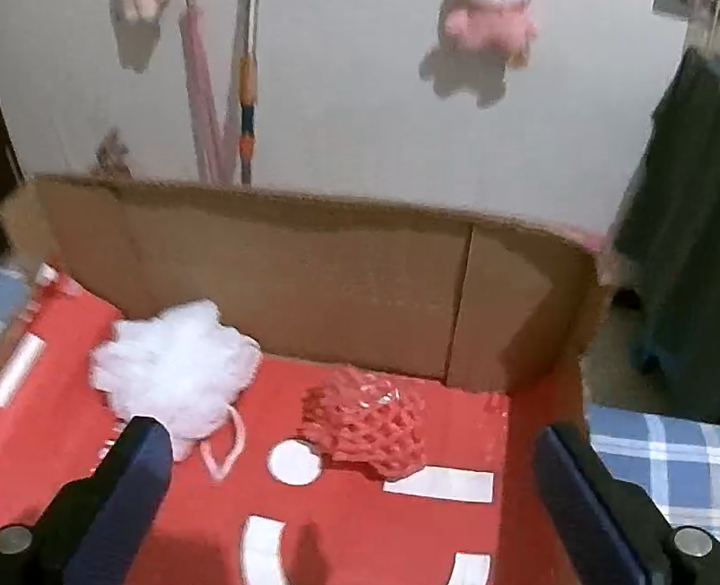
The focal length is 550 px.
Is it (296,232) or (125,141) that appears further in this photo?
(125,141)

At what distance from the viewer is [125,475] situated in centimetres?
9.0

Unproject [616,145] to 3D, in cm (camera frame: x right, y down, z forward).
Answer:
(58.7, -33.2, 113.8)

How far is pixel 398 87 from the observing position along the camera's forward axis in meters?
1.169

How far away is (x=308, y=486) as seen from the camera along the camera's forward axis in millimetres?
316

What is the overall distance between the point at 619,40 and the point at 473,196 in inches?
20.48

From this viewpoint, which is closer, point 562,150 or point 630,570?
point 630,570

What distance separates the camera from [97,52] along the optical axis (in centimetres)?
123.7

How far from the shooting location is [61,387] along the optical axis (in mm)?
334

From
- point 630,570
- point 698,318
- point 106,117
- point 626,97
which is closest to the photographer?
point 630,570

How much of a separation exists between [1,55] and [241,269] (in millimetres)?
1533

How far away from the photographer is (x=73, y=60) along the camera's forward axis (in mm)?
1265

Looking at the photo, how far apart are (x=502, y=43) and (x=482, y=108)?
20.7 centimetres

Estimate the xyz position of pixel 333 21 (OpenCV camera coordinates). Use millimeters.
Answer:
(-56, -581, 1091)

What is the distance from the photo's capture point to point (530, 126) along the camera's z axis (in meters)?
1.162

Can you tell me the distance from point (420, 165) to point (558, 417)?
1.061 metres

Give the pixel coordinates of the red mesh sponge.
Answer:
(368,423)

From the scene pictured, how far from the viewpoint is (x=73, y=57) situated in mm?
1258
